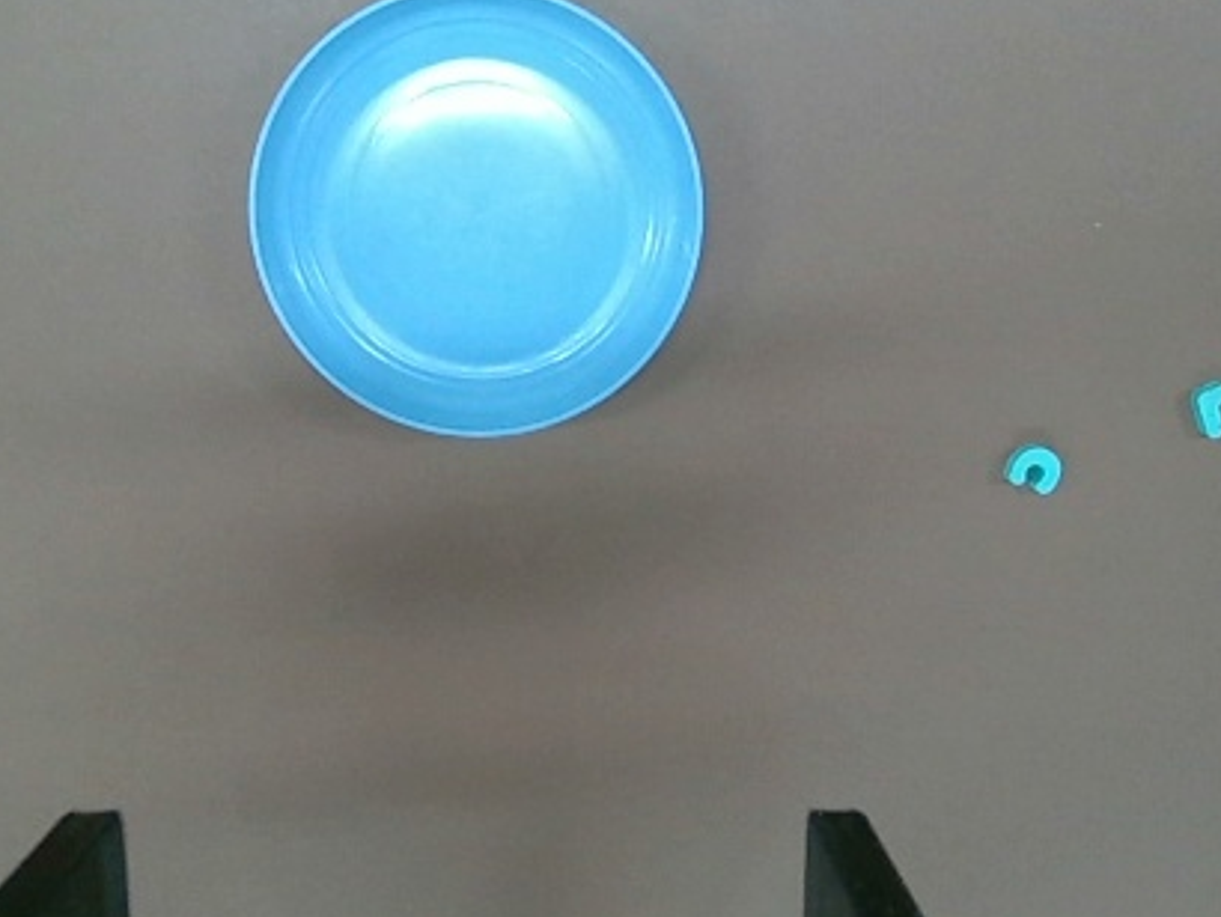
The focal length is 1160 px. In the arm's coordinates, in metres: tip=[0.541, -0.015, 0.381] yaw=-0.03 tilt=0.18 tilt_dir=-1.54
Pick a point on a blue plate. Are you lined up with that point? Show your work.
Blue plate: at (477, 195)
Spot straight below the gripper: (510, 317)
Error right in the image ≈ -0.014 m
Error up in the image ≈ 0.056 m
Image right, in the arm's axes = (cos(yaw), sin(yaw)) = (cos(-0.03), sin(-0.03)) = (1.000, -0.030)
Image up, in the arm's axes = (-sin(yaw), cos(yaw)) = (0.030, 1.000)
Move = error right × image right + error up × image up = -0.014 × (1.000, -0.030) + 0.056 × (0.030, 1.000) = (-0.012, 0.056) m
Goal = tip + move = (0.541, -0.015) + (-0.012, 0.056) = (0.529, 0.041) m
Distance to move = √((-0.012)² + 0.056²) = 0.057 m
Lined up (within 0.02 m)? 0.057 ≥ 0.02, so no
